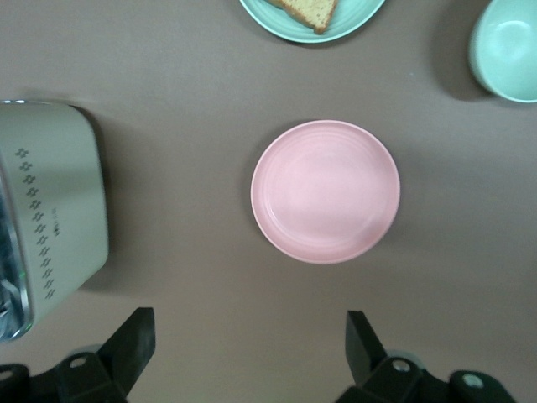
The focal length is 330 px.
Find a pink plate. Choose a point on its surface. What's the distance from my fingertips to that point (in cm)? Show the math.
Where the fingertips would meet: at (250, 328), depth ≈ 16.4 cm
Pink plate: at (325, 191), depth ≈ 45.9 cm
Forward = object depth − fingertip depth = 45.9 − 16.4 = 29.5 cm
Right of the fingertips ≈ 8.6 cm
Down from the fingertips ≈ -8.1 cm
Straight-line distance = √(forward² + right² + down²) = √(29.5² + 8.6² + (-8.1)²) = 31.8 cm
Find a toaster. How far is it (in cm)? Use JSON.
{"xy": [51, 211], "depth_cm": 35.5}
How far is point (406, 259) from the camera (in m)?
0.485
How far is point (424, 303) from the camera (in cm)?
50.4
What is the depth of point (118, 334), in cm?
12.5
